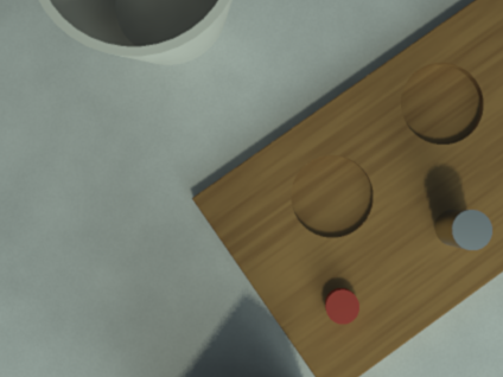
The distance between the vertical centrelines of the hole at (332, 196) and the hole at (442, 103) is 2.2 inches.
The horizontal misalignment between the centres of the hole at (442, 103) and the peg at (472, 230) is 1.9 inches.
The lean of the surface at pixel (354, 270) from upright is 90°.
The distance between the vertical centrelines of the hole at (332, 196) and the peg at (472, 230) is 1.9 inches.
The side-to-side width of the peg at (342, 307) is 0.5 inches.
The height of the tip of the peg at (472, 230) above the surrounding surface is 1.4 inches.
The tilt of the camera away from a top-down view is 3°.
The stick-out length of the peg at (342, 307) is 0.3 inches.
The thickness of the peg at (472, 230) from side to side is 0.5 inches.
